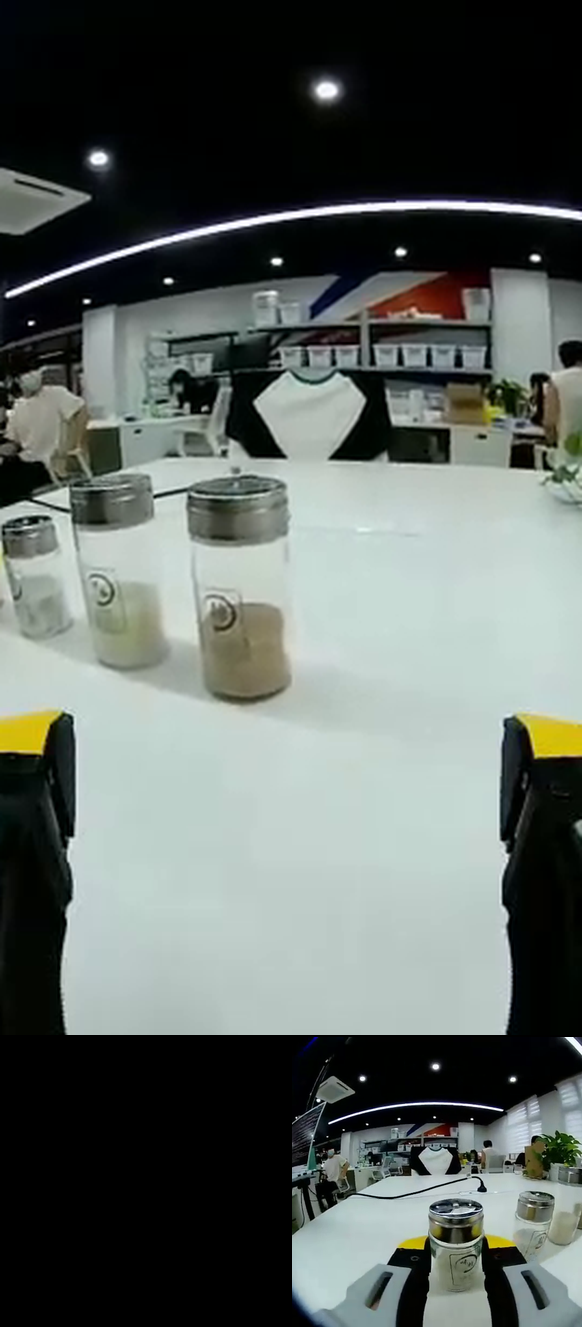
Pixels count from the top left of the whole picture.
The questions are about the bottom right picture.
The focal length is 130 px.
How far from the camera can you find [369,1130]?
193.05 inches

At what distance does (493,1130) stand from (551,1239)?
17.992 feet

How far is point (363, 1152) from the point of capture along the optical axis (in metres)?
4.86

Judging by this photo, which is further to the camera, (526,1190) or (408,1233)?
(526,1190)

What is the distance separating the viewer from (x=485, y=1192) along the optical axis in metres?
0.45

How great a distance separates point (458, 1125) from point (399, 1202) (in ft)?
16.89

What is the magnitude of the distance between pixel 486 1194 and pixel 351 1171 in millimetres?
3446

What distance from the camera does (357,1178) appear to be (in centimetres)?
277.3

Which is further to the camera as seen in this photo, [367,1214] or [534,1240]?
[367,1214]

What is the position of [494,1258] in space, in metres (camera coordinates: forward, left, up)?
(0.064, -0.035, -0.050)

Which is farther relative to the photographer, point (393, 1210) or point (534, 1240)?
point (393, 1210)

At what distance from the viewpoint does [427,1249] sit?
0.09m

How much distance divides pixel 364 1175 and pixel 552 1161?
3.48 meters

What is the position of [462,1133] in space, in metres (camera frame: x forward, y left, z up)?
(4.868, -0.982, 1.969)

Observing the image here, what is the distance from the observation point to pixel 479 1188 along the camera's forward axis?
1.491ft

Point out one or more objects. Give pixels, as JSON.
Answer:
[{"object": "white table", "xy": [338, 1236]}, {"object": "black cable", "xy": [409, 1195]}, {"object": "glass seasoning bottle", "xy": [454, 1245]}]

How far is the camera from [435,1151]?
115.5 cm

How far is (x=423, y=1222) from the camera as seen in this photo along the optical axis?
0.25 meters
